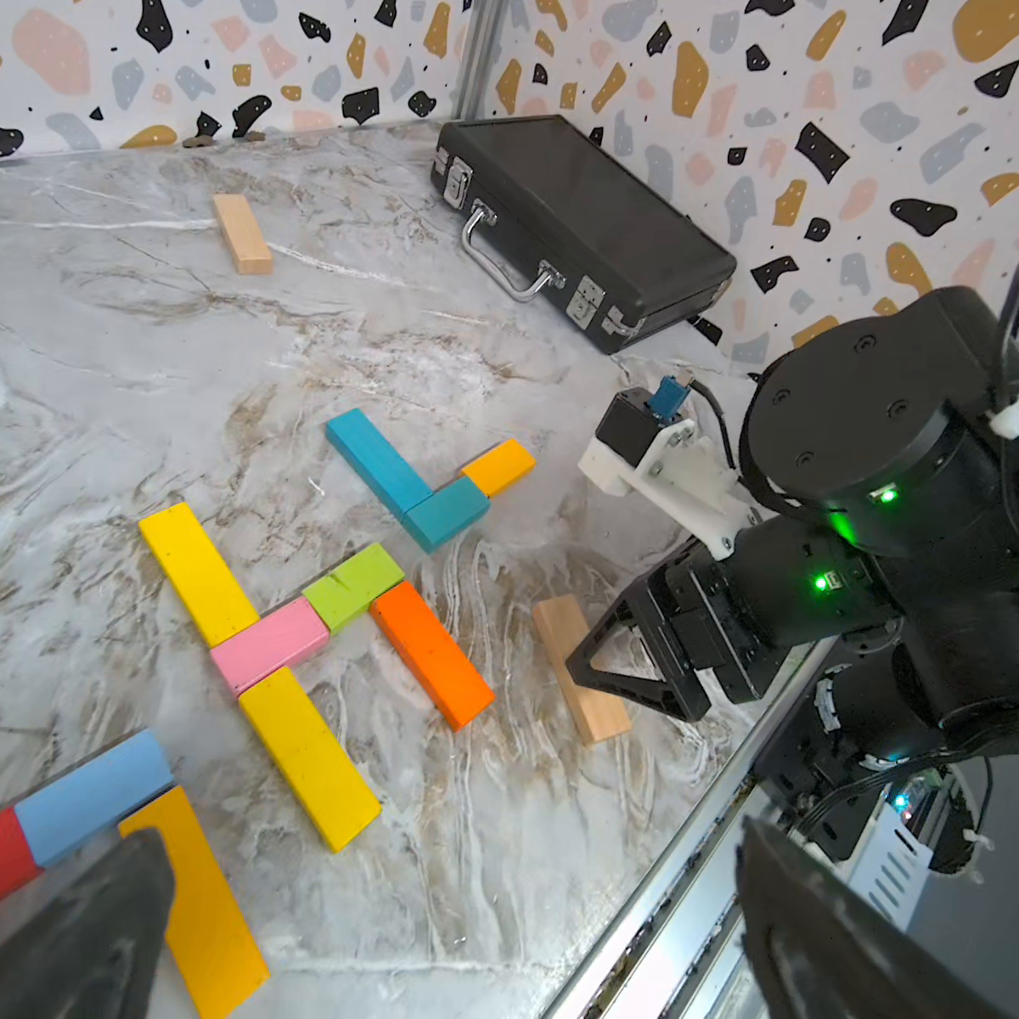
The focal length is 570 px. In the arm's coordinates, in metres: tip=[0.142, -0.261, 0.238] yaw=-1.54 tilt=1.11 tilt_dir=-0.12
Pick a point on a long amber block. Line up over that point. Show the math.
Long amber block: pixel (198, 899)
Going straight down, the gripper lands at: (314, 929)
Error right in the image ≈ -0.054 m
Error up in the image ≈ 0.009 m
Image right, in the arm's axes = (cos(yaw), sin(yaw)) = (cos(-1.54), sin(-1.54)) = (0.031, -1.000)
Image up, in the arm's axes = (-sin(yaw), cos(yaw)) = (1.000, 0.031)
Move = error right · image right + error up · image up = -0.054 · (0.031, -1.000) + 0.009 · (1.000, 0.031) = (0.007, 0.054) m
New position = tip + move = (0.142, -0.261) + (0.007, 0.054) = (0.149, -0.207) m
Distance to move = √(0.007² + 0.054²) = 0.054 m
Lined up before the move (within 0.02 m)? 0.054 ≥ 0.02, so no
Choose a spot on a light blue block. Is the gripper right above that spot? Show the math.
Light blue block: pixel (92, 794)
Going straight down, the gripper lands at: (314, 929)
Error right in the image ≈ -0.109 m
Error up in the image ≈ 0.046 m
Image right, in the arm's axes = (cos(yaw), sin(yaw)) = (cos(-1.54), sin(-1.54)) = (0.031, -1.000)
Image up, in the arm's axes = (-sin(yaw), cos(yaw)) = (1.000, 0.031)
Move = error right · image right + error up · image up = -0.109 · (0.031, -1.000) + 0.046 · (1.000, 0.031) = (0.043, 0.110) m
New position = tip + move = (0.142, -0.261) + (0.043, 0.110) = (0.185, -0.151) m
Distance to move = √(0.043² + 0.110²) = 0.118 m
Lined up (within 0.02 m)? 0.118 ≥ 0.02, so no
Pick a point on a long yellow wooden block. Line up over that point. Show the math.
Long yellow wooden block: pixel (198, 574)
Going straight down, the gripper lands at: (314, 929)
Error right in the image ≈ -0.089 m
Error up in the image ≈ 0.159 m
Image right, in the arm's axes = (cos(yaw), sin(yaw)) = (cos(-1.54), sin(-1.54)) = (0.031, -1.000)
Image up, in the arm's axes = (-sin(yaw), cos(yaw)) = (1.000, 0.031)
Move = error right · image right + error up · image up = -0.089 · (0.031, -1.000) + 0.159 · (1.000, 0.031) = (0.156, 0.094) m
New position = tip + move = (0.142, -0.261) + (0.156, 0.094) = (0.298, -0.167) m
Distance to move = √(0.156² + 0.094²) = 0.182 m
Lined up before the move (within 0.02 m)? 0.182 ≥ 0.02, so no
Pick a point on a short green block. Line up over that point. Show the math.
Short green block: pixel (351, 584)
Going straight down, the gripper lands at: (314, 929)
Error right in the image ≈ -0.002 m
Error up in the image ≈ 0.166 m
Image right, in the arm's axes = (cos(yaw), sin(yaw)) = (cos(-1.54), sin(-1.54)) = (0.031, -1.000)
Image up, in the arm's axes = (-sin(yaw), cos(yaw)) = (1.000, 0.031)
Move = error right · image right + error up · image up = -0.002 · (0.031, -1.000) + 0.166 · (1.000, 0.031) = (0.166, 0.007) m
New position = tip + move = (0.142, -0.261) + (0.166, 0.007) = (0.308, -0.254) m
Distance to move = √(0.166² + 0.007²) = 0.166 m
Lined up before the move (within 0.02 m)? 0.166 ≥ 0.02, so no
